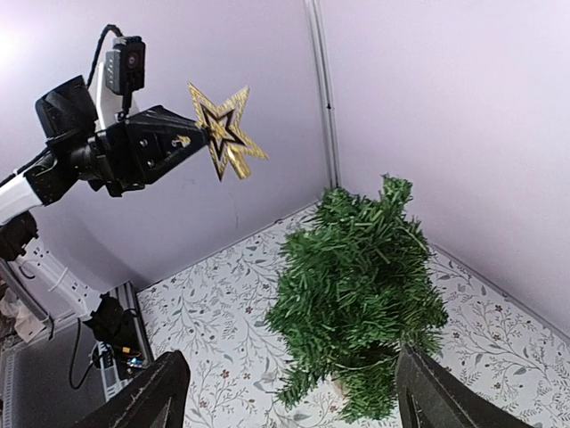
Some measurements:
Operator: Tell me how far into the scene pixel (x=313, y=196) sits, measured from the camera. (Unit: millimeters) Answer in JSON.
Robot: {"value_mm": 1014}
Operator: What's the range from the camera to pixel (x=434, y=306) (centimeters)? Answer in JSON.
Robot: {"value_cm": 26.1}
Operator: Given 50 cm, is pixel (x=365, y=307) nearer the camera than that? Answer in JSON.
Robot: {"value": true}
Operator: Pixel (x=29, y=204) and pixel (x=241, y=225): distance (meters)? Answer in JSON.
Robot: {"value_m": 0.636}
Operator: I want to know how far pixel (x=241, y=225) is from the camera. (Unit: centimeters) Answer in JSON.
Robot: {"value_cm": 91.7}
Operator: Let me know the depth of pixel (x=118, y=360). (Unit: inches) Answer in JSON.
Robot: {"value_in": 22.2}
